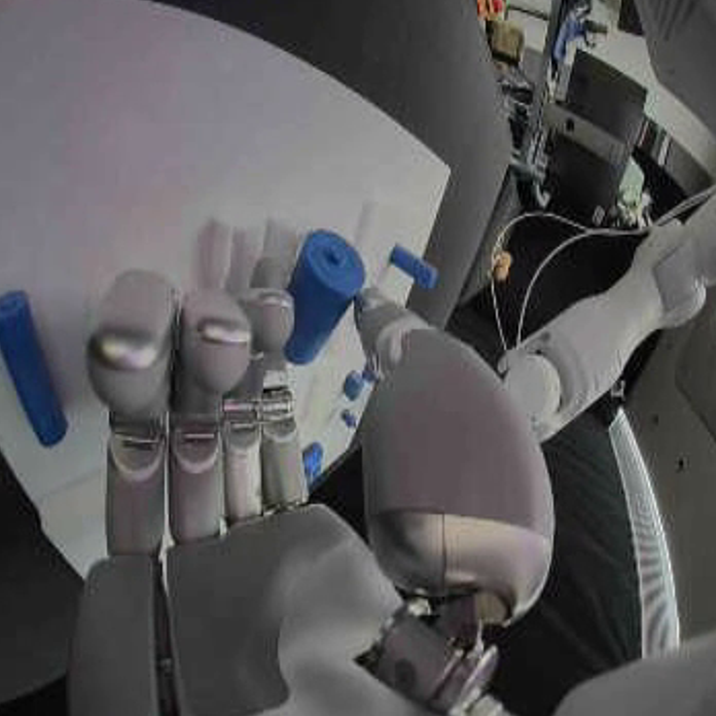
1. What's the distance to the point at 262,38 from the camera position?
about 7.6 centimeters
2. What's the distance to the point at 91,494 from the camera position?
about 10.0 centimeters
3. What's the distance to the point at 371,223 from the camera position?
about 19.5 centimeters
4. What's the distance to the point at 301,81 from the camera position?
about 9.8 centimeters
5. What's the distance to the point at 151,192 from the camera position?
about 7.3 centimeters
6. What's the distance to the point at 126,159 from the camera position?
about 6.1 centimeters
